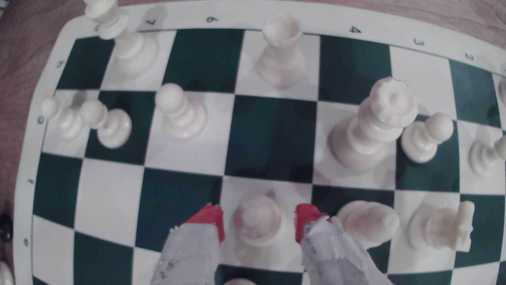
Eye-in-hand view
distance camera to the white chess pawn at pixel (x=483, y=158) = 124mm
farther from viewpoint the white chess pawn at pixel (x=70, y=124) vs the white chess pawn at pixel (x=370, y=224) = the white chess pawn at pixel (x=70, y=124)
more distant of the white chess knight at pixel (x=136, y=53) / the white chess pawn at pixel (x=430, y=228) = the white chess knight
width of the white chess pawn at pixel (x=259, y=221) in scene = 20mm
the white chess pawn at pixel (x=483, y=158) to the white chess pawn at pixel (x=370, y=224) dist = 81mm
